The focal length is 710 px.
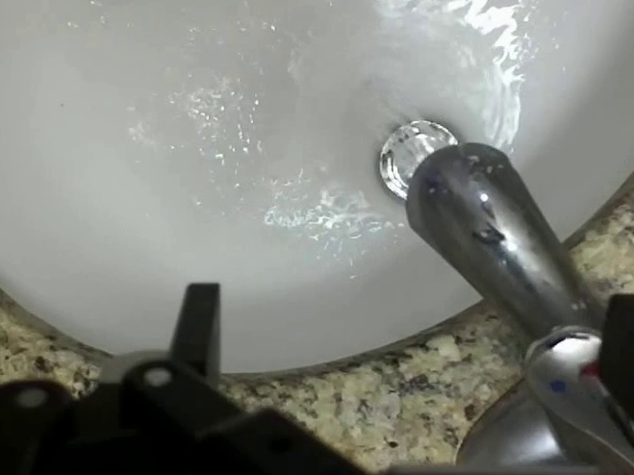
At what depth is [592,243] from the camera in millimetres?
316

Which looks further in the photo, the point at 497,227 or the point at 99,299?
the point at 99,299

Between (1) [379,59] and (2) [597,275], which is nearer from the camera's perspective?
(2) [597,275]

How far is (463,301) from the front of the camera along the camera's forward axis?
13.66 inches

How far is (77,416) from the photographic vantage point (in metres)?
0.109

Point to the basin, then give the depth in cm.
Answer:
(37, 123), 36.8 cm

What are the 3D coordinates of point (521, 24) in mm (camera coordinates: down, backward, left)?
(-104, -348, -99)

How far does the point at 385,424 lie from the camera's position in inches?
13.36

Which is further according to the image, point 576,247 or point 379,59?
point 379,59

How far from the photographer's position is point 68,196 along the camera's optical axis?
0.375 meters

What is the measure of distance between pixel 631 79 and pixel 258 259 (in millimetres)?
206

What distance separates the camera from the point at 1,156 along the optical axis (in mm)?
357

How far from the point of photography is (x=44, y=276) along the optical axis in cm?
36.1

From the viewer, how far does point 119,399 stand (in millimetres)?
110

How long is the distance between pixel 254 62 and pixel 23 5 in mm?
121

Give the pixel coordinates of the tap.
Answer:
[538,297]

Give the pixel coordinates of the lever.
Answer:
(561, 382)

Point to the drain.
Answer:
[406, 154]

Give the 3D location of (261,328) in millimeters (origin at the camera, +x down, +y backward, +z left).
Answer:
(48, -375, 30)

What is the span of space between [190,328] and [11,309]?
25.2 centimetres

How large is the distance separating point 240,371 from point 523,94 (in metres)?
0.199

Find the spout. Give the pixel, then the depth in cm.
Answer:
(490, 218), 24.4 cm
